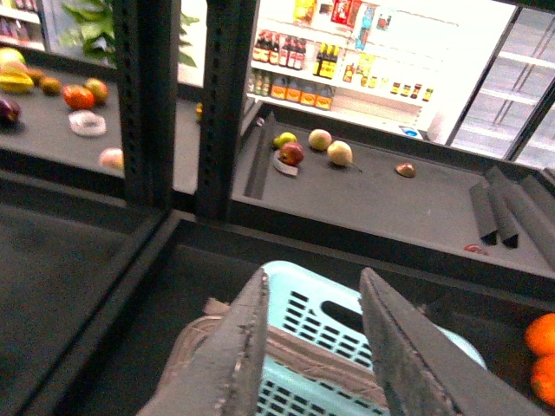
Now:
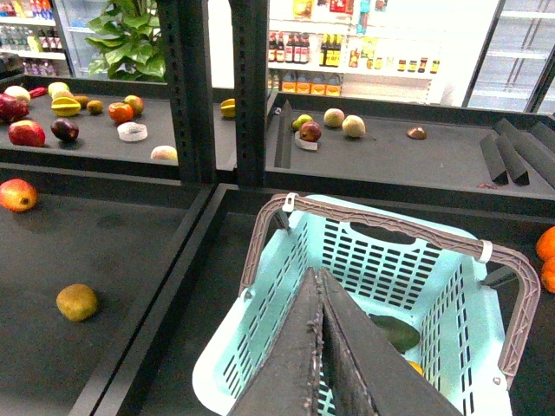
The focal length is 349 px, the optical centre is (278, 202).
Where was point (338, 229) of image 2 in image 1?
[305, 308]
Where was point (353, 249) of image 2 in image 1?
[320, 334]
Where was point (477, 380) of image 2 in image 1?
out of view
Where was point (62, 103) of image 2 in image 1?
[9, 76]
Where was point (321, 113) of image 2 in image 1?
[306, 131]
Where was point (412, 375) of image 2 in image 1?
on the gripper
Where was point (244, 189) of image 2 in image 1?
[202, 222]
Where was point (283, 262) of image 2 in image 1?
hidden
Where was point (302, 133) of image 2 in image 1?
[282, 154]
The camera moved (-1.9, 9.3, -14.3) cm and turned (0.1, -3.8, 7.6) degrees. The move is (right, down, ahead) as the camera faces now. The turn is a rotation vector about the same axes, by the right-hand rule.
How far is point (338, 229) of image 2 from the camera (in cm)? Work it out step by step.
Same point in image 1: (305, 308)
Lens distortion: small
Corrected for the turn = (305, 308) rotated by (-0.1, 3.8, -7.6) degrees = (342, 304)
Parallax in y = 304 - 229 = 75 px
Pixels from centre = 304 - 202 = 102 px
Depth = (focal length * move down - pixels from centre * move ahead) / parallax = (349 * 9.3 - 102 * (-14.3)) / 75 = (3245.7 - (-1458.6)) / 75 = 4704.3 / 75 = 62.7 cm
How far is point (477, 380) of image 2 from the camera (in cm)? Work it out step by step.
Same point in image 1: out of view, so can't triangulate
Depth: about 36.0 cm
